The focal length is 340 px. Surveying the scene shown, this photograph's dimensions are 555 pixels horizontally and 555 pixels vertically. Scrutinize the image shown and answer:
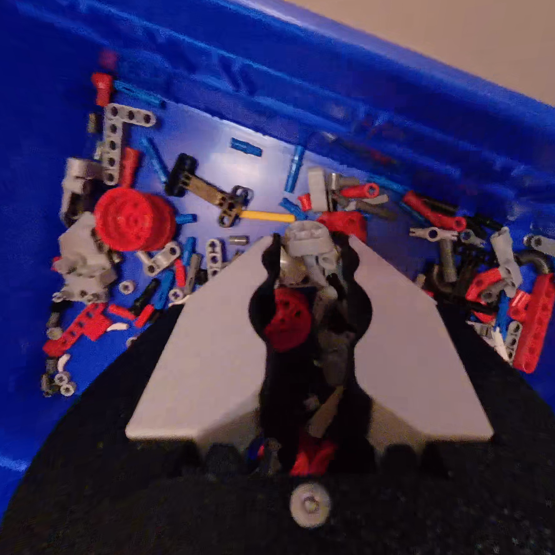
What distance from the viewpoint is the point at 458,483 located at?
0.175 feet

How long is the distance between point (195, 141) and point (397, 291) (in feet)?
0.444

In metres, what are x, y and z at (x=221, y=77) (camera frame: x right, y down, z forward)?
(-0.018, -0.071, 0.121)

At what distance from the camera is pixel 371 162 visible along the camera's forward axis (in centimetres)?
14.8

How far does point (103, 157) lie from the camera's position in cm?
18.0

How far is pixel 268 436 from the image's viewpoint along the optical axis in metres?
0.196

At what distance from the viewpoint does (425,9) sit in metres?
0.155

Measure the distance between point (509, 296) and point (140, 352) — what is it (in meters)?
0.185

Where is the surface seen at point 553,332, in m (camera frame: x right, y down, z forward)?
(0.145, 0.029, 0.160)

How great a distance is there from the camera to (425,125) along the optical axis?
97 mm

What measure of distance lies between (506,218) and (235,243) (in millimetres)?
141

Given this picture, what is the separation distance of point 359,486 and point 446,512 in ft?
0.042

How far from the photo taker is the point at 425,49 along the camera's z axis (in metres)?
0.159

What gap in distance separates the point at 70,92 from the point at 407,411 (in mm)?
192

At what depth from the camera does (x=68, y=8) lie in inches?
4.44

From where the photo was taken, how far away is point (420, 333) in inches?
3.25

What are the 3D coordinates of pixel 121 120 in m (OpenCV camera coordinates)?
(-0.075, -0.077, 0.174)
